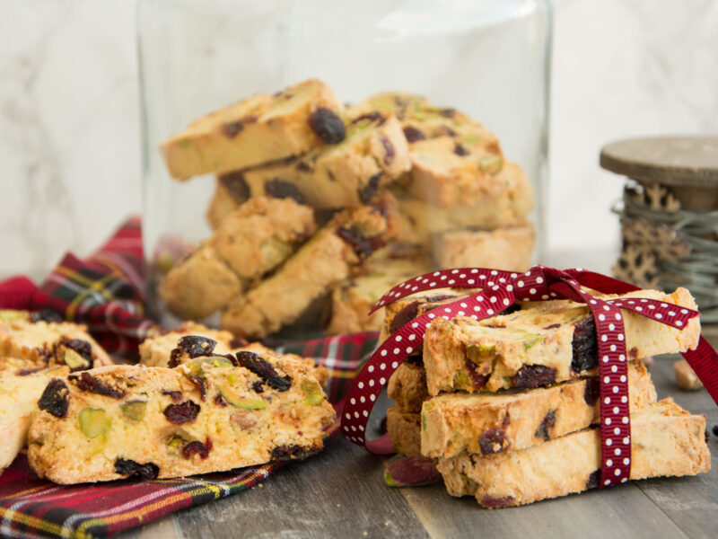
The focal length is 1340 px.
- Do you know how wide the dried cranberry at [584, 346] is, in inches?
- About 0.3 inches across.
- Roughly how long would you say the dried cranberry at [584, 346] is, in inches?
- Estimated 0.6 inches.
